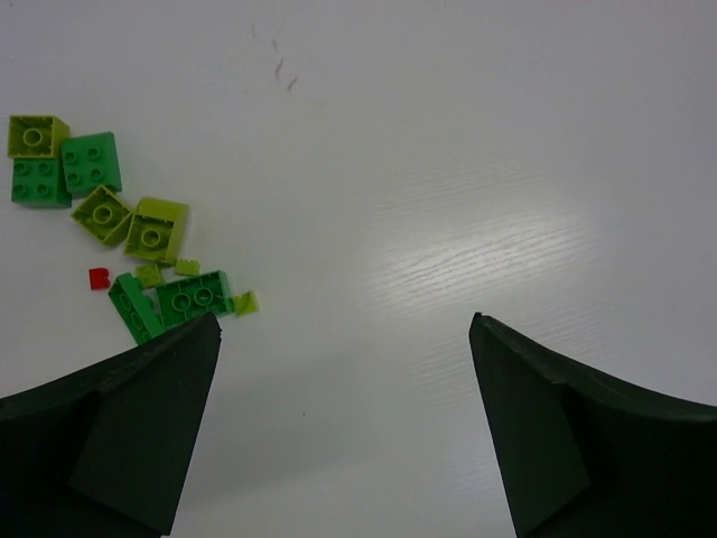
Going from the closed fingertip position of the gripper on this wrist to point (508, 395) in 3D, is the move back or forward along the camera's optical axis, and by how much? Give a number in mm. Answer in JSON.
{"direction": "back", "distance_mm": 37}

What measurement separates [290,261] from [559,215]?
22.2 cm

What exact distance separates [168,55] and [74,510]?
364 millimetres

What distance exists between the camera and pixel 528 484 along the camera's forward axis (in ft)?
0.33

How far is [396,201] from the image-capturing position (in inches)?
13.82

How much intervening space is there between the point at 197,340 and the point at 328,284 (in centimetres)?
21.1

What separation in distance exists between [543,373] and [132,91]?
0.37 m

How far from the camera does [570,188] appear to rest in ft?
1.19

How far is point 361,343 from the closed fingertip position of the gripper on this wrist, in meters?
0.19

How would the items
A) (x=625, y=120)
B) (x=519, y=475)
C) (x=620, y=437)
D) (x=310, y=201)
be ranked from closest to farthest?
(x=620, y=437) < (x=519, y=475) < (x=310, y=201) < (x=625, y=120)

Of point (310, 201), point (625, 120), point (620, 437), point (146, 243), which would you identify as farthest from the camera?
point (625, 120)

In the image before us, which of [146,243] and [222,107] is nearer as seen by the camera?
[146,243]

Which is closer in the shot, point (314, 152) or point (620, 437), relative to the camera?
point (620, 437)

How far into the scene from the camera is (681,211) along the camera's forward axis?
36.7cm

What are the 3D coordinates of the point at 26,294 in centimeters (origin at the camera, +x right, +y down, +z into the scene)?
(-25.1, 1.8, 32.4)

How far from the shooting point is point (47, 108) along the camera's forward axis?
0.34 meters

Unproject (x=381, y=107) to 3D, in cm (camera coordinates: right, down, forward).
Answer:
(1.5, -13.3, 35.8)

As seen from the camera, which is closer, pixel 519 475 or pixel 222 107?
pixel 519 475

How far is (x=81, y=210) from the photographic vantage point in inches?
12.31

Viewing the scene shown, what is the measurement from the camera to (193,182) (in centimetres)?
34.1

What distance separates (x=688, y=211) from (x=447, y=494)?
30.7 cm

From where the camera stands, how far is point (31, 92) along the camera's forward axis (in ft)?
1.11

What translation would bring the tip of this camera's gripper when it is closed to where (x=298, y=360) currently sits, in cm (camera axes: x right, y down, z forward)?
(-4.2, 5.0, 18.4)

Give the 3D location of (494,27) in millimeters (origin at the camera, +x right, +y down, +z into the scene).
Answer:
(113, -207, 373)

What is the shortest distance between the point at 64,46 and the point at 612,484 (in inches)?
17.49

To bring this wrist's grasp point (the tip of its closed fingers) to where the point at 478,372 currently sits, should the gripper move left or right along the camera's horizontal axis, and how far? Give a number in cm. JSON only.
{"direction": "right", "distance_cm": 4.4}

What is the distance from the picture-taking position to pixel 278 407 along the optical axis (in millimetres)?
328
